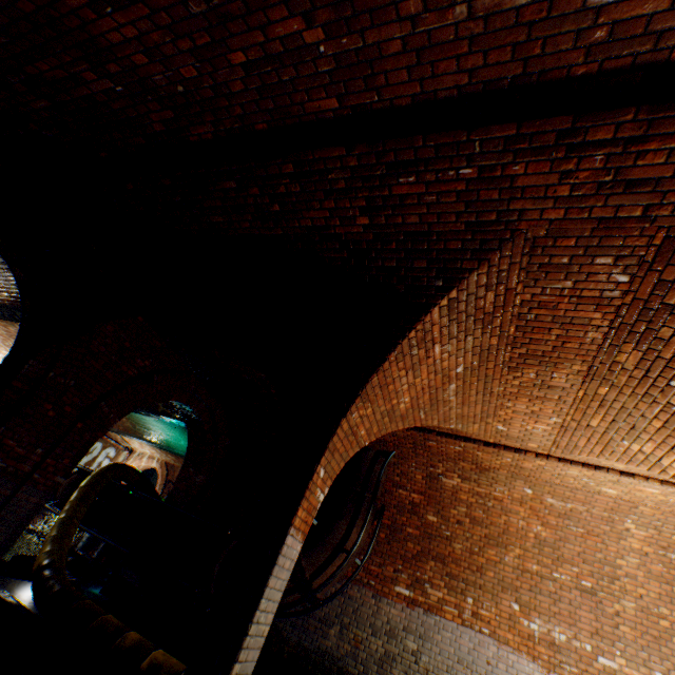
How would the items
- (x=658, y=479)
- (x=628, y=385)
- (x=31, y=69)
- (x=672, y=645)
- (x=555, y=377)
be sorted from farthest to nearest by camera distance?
(x=672, y=645)
(x=658, y=479)
(x=555, y=377)
(x=628, y=385)
(x=31, y=69)

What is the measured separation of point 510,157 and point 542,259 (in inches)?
40.9

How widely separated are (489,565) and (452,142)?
298 inches

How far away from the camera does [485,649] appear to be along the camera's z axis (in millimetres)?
6047

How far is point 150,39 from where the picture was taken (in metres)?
2.37

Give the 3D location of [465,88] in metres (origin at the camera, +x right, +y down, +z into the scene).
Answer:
(0.86, -1.66, 2.25)

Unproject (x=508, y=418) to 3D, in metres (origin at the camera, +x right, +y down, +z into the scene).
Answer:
(2.57, 1.21, 5.07)

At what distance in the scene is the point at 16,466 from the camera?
5.27 m

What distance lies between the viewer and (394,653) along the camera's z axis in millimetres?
6309

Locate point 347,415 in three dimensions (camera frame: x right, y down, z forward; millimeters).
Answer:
(116, 901, 3922)

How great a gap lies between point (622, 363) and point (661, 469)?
165 centimetres

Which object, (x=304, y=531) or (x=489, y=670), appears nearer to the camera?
(x=304, y=531)

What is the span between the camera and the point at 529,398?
4539mm

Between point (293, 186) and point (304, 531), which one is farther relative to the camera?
point (304, 531)

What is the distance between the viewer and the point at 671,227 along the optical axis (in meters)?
2.47

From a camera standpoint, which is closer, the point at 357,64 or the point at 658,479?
the point at 357,64

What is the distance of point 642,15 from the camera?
1729 millimetres

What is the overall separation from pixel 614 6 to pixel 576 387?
11.8 feet

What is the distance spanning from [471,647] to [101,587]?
26.3 ft

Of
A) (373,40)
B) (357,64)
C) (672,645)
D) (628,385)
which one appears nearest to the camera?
(373,40)

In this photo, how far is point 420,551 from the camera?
23.5ft

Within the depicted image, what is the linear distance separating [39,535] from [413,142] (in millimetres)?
26099

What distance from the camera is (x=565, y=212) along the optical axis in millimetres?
2553
